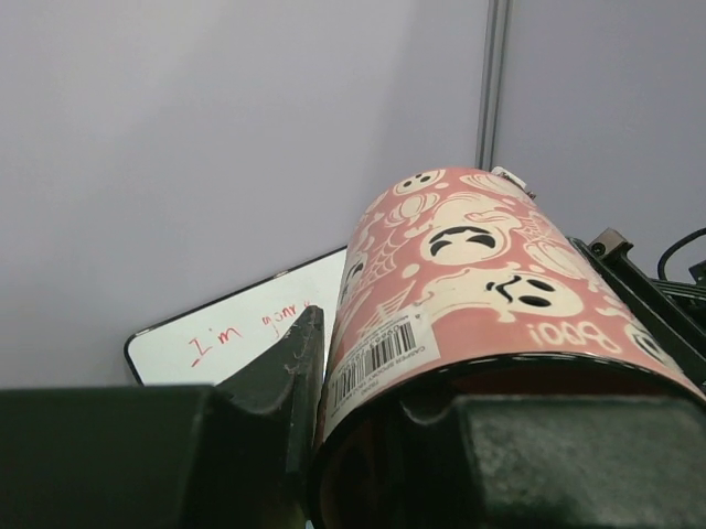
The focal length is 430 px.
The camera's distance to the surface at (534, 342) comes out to 0.074 meters.
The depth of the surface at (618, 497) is 0.030 meters.
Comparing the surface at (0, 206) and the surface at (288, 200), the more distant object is the surface at (288, 200).
